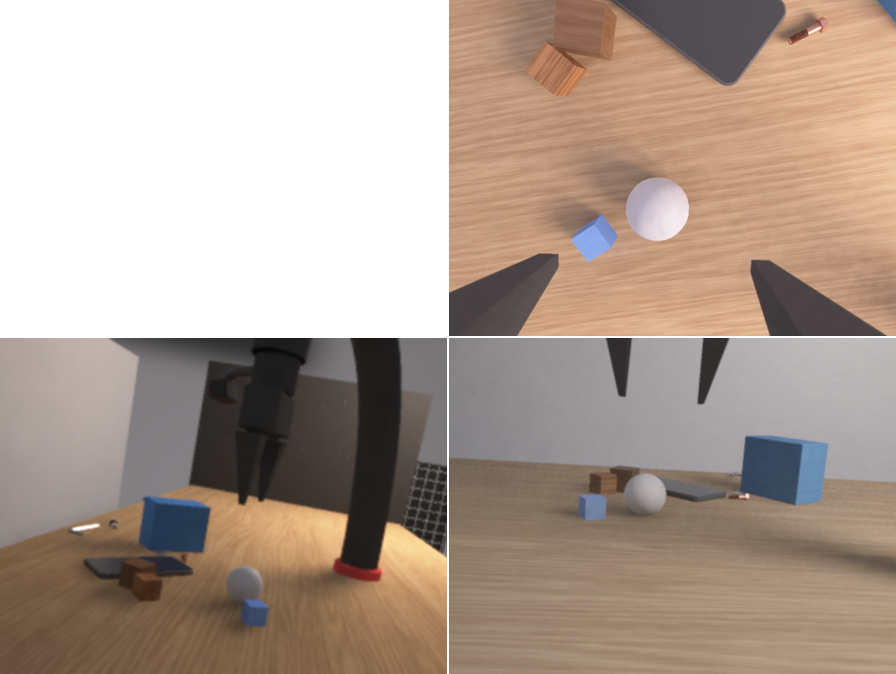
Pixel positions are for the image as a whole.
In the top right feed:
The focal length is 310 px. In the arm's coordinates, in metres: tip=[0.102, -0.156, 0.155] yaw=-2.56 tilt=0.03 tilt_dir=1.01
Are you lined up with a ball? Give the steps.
Ball: at (657, 208)
Spot straight below the gripper: (669, 200)
Error right in the image ≈ -0.008 m
Error up in the image ≈ -0.005 m
Image right, in the arm's axes = (cos(yaw), sin(yaw)) = (cos(-2.56), sin(-2.56)) = (-0.836, -0.549)
Image up, in the arm's axes = (-sin(yaw), cos(yaw)) = (0.549, -0.836)
Move = error right × image right + error up × image up = -0.008 × (-0.836, -0.549) + (-0.005) × (0.549, -0.836) = (0.004, 0.009) m
Goal = tip + move = (0.102, -0.156) + (0.004, 0.009) = (0.106, -0.147) m
Length of the move = √(0.004² + 0.009²) = 0.010 m
Lined up (within 0.02 m)? 0.010 < 0.02, so yes
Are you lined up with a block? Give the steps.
Block: at (595, 238)
Spot straight below the gripper: (669, 200)
Error right in the image ≈ -0.060 m
Error up in the image ≈ -0.041 m
Image right, in the arm's axes = (cos(yaw), sin(yaw)) = (cos(-2.56), sin(-2.56)) = (-0.836, -0.549)
Image up, in the arm's axes = (-sin(yaw), cos(yaw)) = (0.549, -0.836)
Move = error right × image right + error up × image up = -0.060 × (-0.836, -0.549) + (-0.041) × (0.549, -0.836) = (0.028, 0.067) m
Goal = tip + move = (0.102, -0.156) + (0.028, 0.067) = (0.130, -0.089) m
Length of the move = √(0.028² + 0.067²) = 0.073 m
Lined up (within 0.02 m)? 0.073 ≥ 0.02, so no
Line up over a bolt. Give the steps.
Bolt: at (809, 31)
Spot straight below the gripper: (669, 200)
Error right in the image ≈ 0.098 m
Error up in the image ≈ 0.124 m
Image right, in the arm's axes = (cos(yaw), sin(yaw)) = (cos(-2.56), sin(-2.56)) = (-0.836, -0.549)
Image up, in the arm's axes = (-sin(yaw), cos(yaw)) = (0.549, -0.836)
Move = error right × image right + error up × image up = 0.098 × (-0.836, -0.549) + 0.124 × (0.549, -0.836) = (-0.014, -0.157) m
Goal = tip + move = (0.102, -0.156) + (-0.014, -0.157) = (0.088, -0.313) m
Length of the move = √((-0.014)² + (-0.157)²) = 0.158 m
Lined up to begin with (within 0.02 m)? 0.158 ≥ 0.02, so no
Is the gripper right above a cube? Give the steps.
Cube: at (555, 70)
Spot straight below the gripper: (669, 200)
Error right in the image ≈ -0.085 m
Error up in the image ≈ 0.088 m
Image right, in the arm's axes = (cos(yaw), sin(yaw)) = (cos(-2.56), sin(-2.56)) = (-0.836, -0.549)
Image up, in the arm's axes = (-sin(yaw), cos(yaw)) = (0.549, -0.836)
Move = error right × image right + error up × image up = -0.085 × (-0.836, -0.549) + 0.088 × (0.549, -0.836) = (0.119, -0.027) m
Goal = tip + move = (0.102, -0.156) + (0.119, -0.027) = (0.221, -0.183) m
Length of the move = √(0.119² + (-0.027)²) = 0.122 m
Lined up (within 0.02 m)? 0.122 ≥ 0.02, so no
